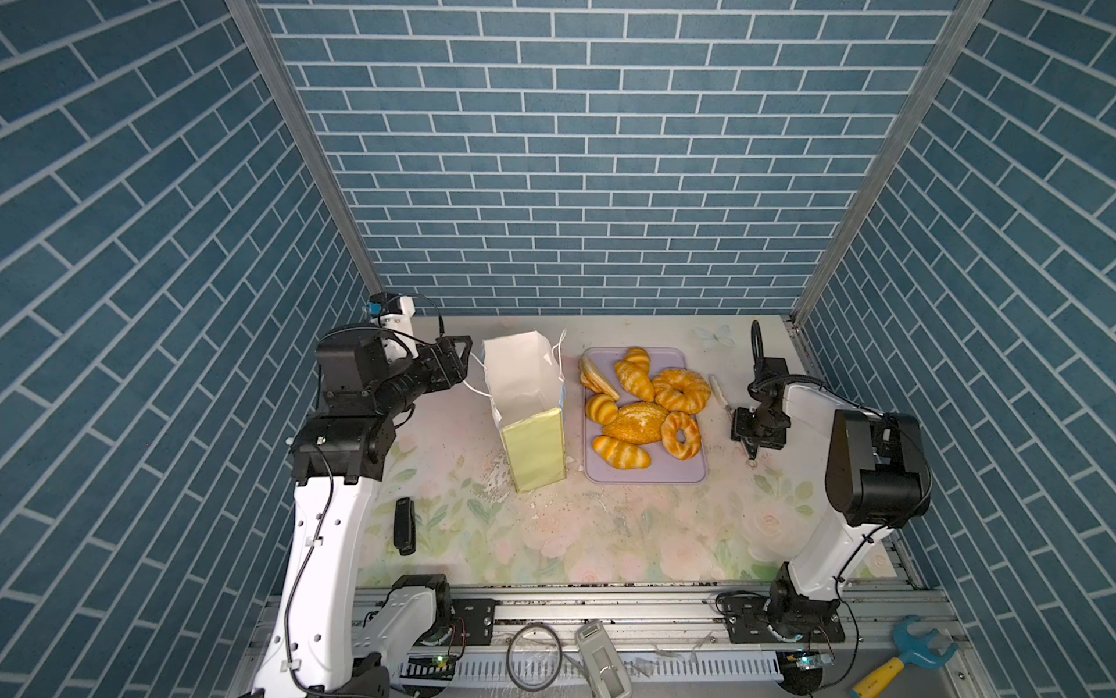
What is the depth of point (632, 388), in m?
1.04
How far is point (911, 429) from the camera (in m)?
0.53
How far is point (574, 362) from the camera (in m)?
1.14
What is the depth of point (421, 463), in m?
0.96
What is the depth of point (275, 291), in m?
0.81
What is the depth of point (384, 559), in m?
0.83
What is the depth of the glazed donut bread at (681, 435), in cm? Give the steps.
Endpoints: (670, 413), (692, 457)
Actual size ≈ 10.6 cm
Size in pixels = √((692 − 670)² + (457 − 413)²) = 49 px
Focal length ≈ 430 px
Distance from the camera = focal length × actual size / size in pixels = 430 × 10.6 / 49 = 93.0 cm
